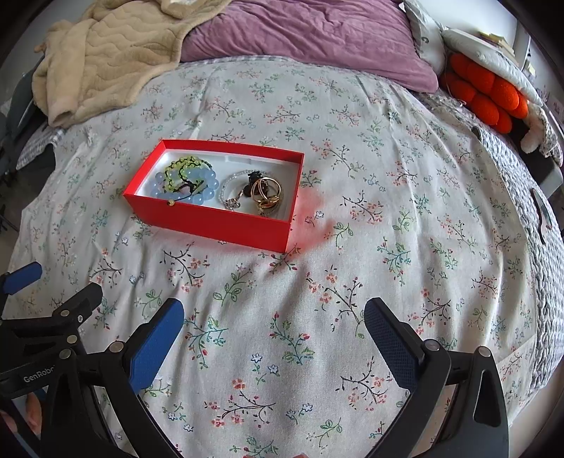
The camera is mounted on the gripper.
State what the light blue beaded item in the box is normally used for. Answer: Wearing as jewellery
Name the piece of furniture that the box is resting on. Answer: A bed
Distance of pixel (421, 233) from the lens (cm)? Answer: About 23.4 cm.
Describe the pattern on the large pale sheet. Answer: It has a print of small red and blue flowers on thin stems with green leaves.
